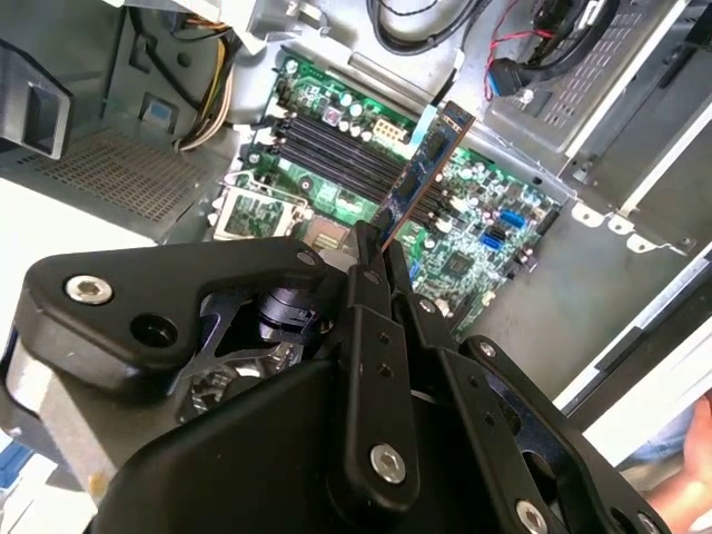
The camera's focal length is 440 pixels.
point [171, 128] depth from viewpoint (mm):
333
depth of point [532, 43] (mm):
296
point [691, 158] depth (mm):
271
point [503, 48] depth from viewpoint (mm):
305
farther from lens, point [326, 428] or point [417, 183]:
point [417, 183]
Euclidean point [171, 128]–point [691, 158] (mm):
356
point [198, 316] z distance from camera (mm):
77
